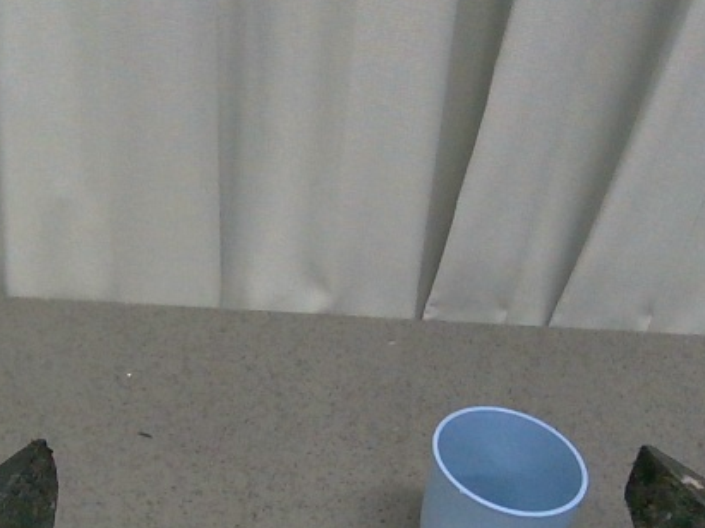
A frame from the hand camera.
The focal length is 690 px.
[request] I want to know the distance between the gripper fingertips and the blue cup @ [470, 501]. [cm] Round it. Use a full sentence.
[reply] The distance from the fingertips to the blue cup @ [470, 501] is 25 cm.
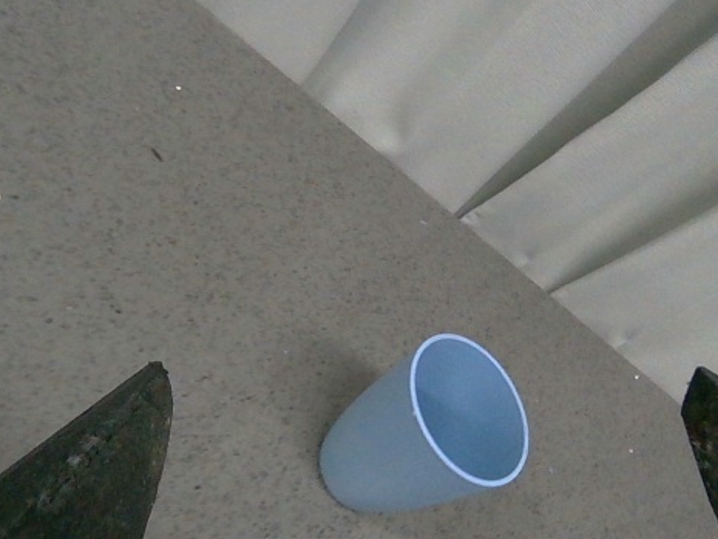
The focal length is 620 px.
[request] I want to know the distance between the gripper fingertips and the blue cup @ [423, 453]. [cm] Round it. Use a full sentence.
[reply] The distance from the fingertips to the blue cup @ [423, 453] is 19 cm.
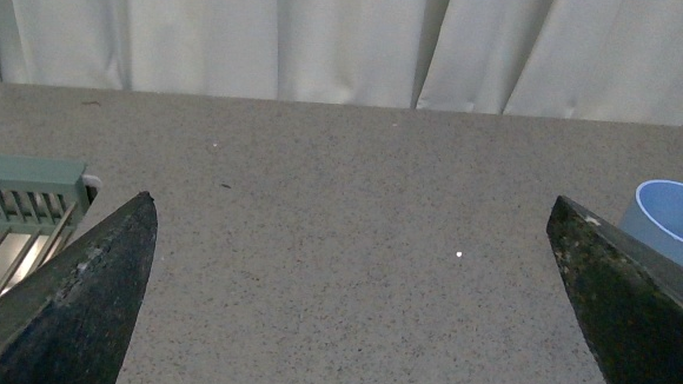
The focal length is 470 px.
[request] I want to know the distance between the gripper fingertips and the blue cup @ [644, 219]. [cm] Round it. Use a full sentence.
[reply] The distance from the fingertips to the blue cup @ [644, 219] is 37 cm.
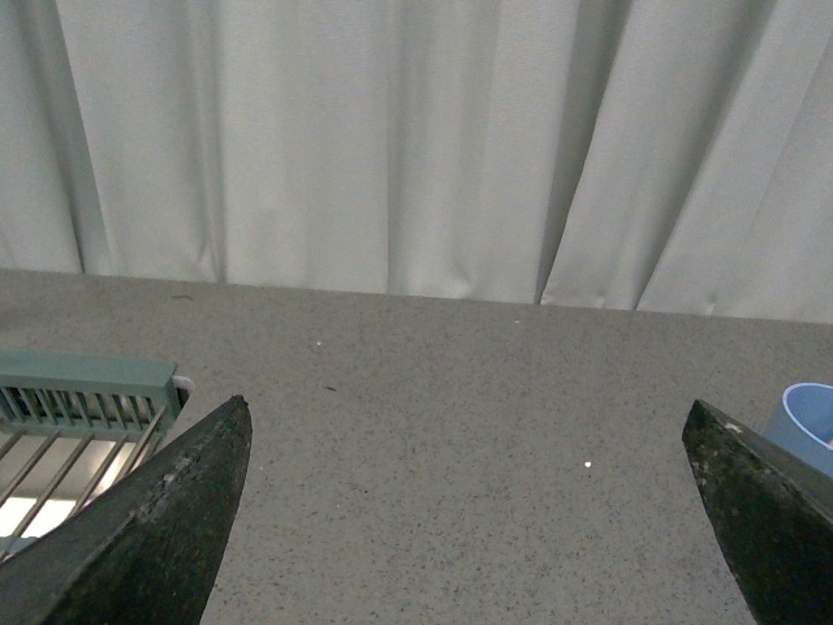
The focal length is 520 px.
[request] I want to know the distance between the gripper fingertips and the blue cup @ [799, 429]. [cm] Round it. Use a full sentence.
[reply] The distance from the fingertips to the blue cup @ [799, 429] is 37 cm.
